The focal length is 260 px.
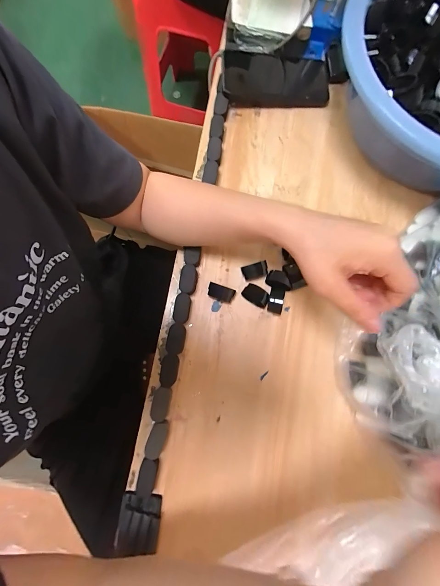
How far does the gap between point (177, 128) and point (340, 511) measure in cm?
90.5

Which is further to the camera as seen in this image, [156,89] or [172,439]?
[156,89]

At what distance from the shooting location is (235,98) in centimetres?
38.6

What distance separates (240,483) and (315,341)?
181mm

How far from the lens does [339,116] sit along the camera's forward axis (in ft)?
1.31

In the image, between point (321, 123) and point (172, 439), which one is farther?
point (321, 123)

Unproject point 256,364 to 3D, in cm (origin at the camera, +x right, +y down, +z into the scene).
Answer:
(4.5, 8.8, 32.2)

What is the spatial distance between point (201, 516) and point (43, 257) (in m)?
0.31

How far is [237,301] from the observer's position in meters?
0.34

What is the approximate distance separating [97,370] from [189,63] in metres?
1.42

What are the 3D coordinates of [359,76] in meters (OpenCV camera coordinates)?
(0.147, -0.229, 0.275)

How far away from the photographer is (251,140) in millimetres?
387

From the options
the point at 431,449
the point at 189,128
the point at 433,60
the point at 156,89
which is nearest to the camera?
the point at 431,449

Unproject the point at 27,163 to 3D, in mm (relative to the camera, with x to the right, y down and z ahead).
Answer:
(-141, -95, 191)

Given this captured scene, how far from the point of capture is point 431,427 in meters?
0.23

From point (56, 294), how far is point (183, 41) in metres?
1.38

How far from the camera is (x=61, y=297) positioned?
0.907 ft

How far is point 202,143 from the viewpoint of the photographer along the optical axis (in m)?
0.39

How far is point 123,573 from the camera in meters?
0.21

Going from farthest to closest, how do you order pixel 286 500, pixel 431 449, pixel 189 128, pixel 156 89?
pixel 156 89 > pixel 189 128 > pixel 286 500 > pixel 431 449

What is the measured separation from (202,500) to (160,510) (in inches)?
1.86

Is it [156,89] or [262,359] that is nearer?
[262,359]

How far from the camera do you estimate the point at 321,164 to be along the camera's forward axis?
0.38 m
